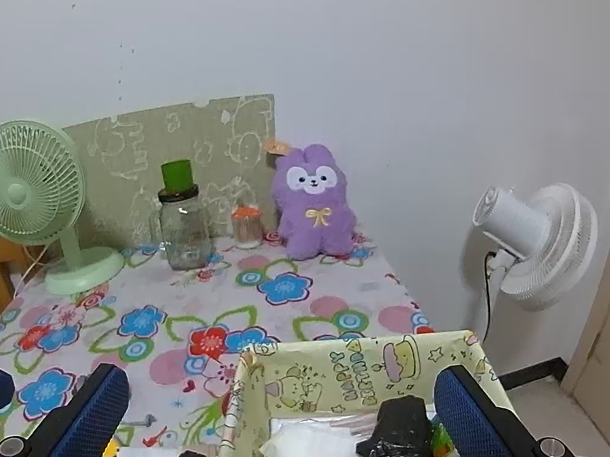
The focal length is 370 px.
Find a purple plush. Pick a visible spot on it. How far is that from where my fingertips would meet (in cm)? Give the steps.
Where the fingertips would meet: at (283, 364), depth ≈ 12.9 cm
Purple plush: at (314, 202), depth ≈ 64.1 cm
Ahead = object depth − fingertip depth = 64.1 − 12.9 = 51.2 cm
Right of the fingertips ≈ 5.8 cm
Down from the fingertips ≈ -14.1 cm
Straight-line distance = √(ahead² + right² + down²) = √(51.2² + 5.8² + (-14.1)²) = 53.4 cm
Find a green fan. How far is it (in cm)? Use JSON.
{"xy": [34, 196], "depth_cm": 48.1}
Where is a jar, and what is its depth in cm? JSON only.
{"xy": [181, 226], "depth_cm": 62.1}
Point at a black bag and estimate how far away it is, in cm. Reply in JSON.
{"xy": [395, 452], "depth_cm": 23.4}
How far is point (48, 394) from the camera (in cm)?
37.8
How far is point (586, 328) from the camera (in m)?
0.976
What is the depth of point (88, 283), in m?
0.620
